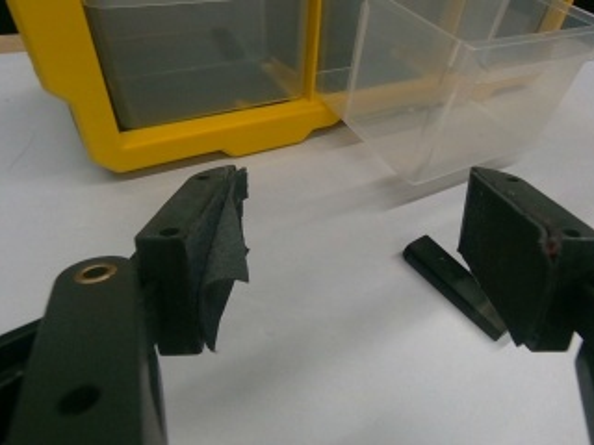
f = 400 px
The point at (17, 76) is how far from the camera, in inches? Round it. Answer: 13 inches
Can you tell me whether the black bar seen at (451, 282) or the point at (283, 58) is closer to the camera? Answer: the black bar seen at (451, 282)
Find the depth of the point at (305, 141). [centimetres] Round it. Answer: 28 centimetres
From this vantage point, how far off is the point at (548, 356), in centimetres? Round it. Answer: 17 centimetres
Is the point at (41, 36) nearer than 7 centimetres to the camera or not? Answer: no
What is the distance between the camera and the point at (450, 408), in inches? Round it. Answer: 6 inches
